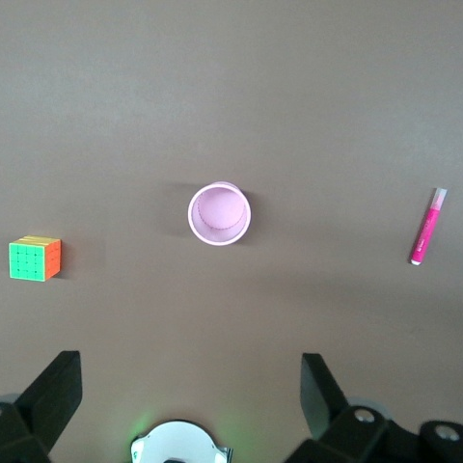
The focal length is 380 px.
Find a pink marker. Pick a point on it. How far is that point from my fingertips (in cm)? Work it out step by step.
Where the fingertips would meet: at (191, 376), depth ≈ 16.4 cm
Pink marker: at (440, 193), depth ≈ 61.3 cm
Forward = object depth - fingertip depth = 61.3 - 16.4 = 44.9 cm
Right of the fingertips ≈ 38.3 cm
Down from the fingertips ≈ -13.2 cm
Distance = sqrt(forward^2 + right^2 + down^2) = sqrt(44.9^2 + 38.3^2 + (-13.2)^2) = 60.5 cm
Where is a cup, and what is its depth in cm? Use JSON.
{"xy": [219, 209], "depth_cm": 63.0}
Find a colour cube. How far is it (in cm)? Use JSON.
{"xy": [33, 255], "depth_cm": 60.4}
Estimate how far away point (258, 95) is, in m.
0.595
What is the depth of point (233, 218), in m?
0.632
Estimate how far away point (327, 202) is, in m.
0.626
